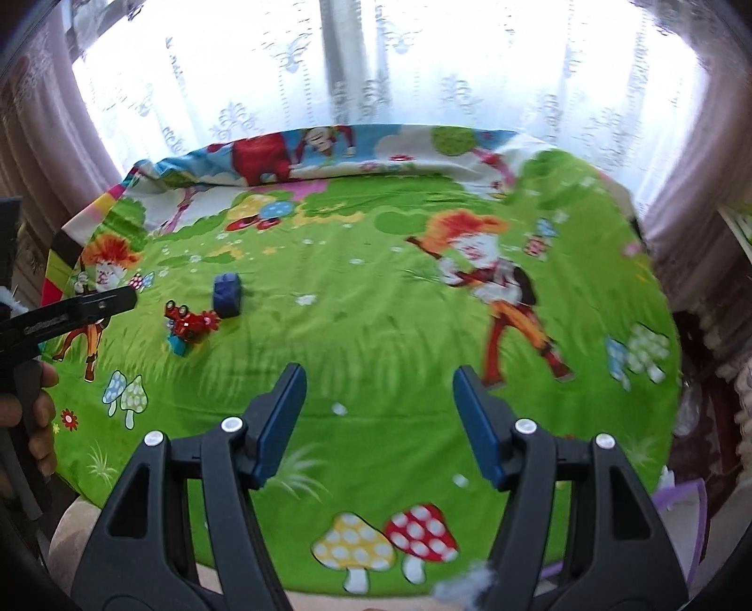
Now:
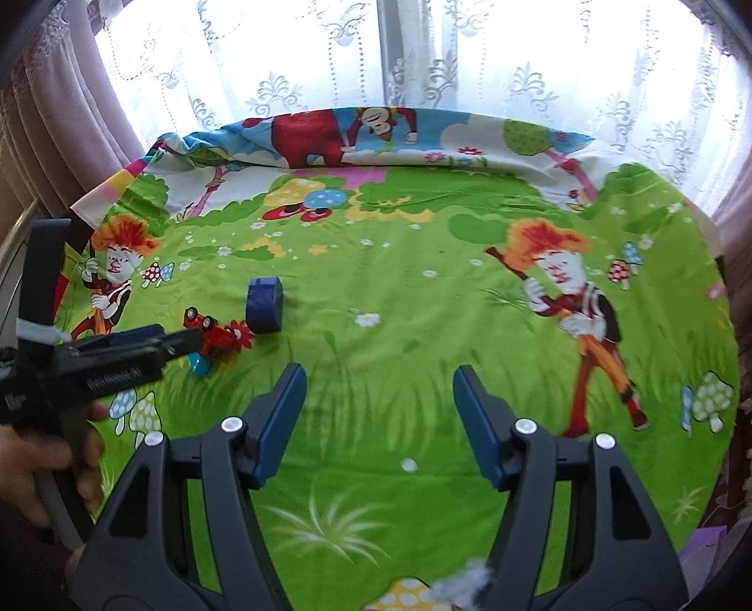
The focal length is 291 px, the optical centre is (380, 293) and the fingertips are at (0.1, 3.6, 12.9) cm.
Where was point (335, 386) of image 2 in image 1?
[280, 351]
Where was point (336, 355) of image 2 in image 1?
[282, 328]
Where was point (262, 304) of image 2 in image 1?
[225, 295]
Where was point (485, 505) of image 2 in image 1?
[408, 443]
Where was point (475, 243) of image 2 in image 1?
[397, 234]
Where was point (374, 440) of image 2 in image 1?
[311, 391]
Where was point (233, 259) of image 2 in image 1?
[203, 264]
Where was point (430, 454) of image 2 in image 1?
[357, 400]
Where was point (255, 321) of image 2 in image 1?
[221, 309]
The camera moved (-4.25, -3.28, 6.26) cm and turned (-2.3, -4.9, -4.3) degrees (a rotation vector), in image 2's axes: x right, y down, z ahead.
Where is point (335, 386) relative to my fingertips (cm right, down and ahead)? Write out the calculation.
Match in image 1: (280, 351)
Lens distortion: small
Without the rotation = (280, 351) rotated by (2.3, 4.9, 4.3) degrees = (304, 331)
Disparity in y = 331 − 386 = -55 px
Pixels from centre = 331 − 293 = 38 px
Depth = (focal length × move down − pixels from centre × move ahead) / disparity = (291 × (-3.28) − 38 × 6.26) / (-55) = (-954.48 − 237.88) / (-55) = -1192.36 / (-55) = 21.7 cm
Right of the camera ≈ -3.5 cm
Down from the camera ≈ 7.3 cm
Offset = (right, down, depth) − fingertips = (-3.5, 7.3, 21.7) − (0.1, 3.6, 12.9) = (-3.6, 3.7, 8.8) cm
Between the fingers? no
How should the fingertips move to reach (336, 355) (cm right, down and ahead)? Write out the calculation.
Match in image 1: (282, 328)
Lens distortion: small
Without the rotation = (282, 328) rotated by (2.3, 4.9, 4.3) degrees = (307, 309)
Disparity in y = 309 − 355 = -46 px
Pixels from centre = 309 − 293 = 16 px
Depth = (focal length × move down − pixels from centre × move ahead) / disparity = (291 × (-3.28) − 16 × 6.26) / (-46) = (-954.48 − 100.16) / (-46) = -1054.64 / (-46) = 22.9 cm
Right of the camera ≈ -3.5 cm
Down from the camera ≈ 5.0 cm
Offset = (right, down, depth) − fingertips = (-3.5, 5.0, 22.9) − (0.1, 3.6, 12.9) = (-3.6, 1.4, 10.0) cm
Between the fingers? no
